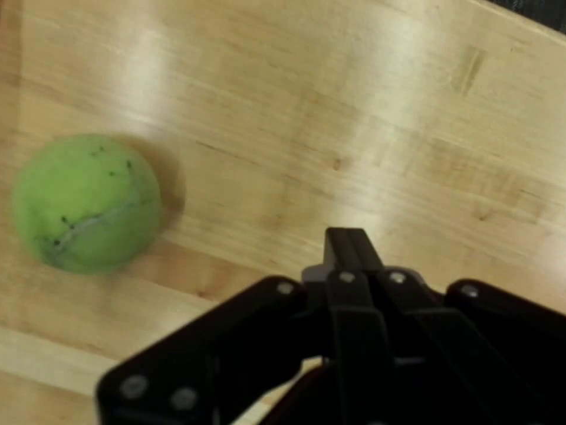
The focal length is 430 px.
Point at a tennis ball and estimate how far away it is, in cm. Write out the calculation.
Pixel: (86, 196)
Edge pixels: (31, 250), (142, 158)
Size in pixels = √((142 − 31)² + (250 − 158)²) = 144 px
Physical size ≈ 6.6 cm
Depth = focal length × physical size / size in pixels = 430 × 6.6 / 144 = 19.7 cm
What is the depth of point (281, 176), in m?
0.244
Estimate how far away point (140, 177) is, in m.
0.207
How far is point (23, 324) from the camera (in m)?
0.250
